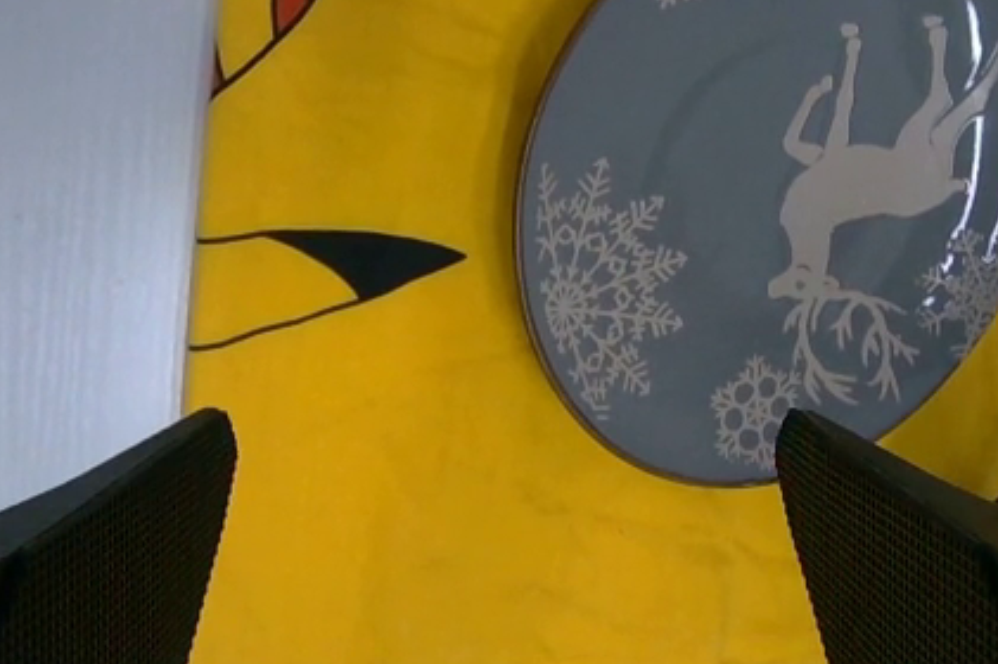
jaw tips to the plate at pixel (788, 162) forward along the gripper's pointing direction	167 mm
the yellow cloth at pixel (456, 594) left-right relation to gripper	left
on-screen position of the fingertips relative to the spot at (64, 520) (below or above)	above
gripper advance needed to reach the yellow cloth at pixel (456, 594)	60 mm
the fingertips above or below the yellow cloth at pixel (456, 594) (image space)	above
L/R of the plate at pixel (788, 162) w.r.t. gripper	right
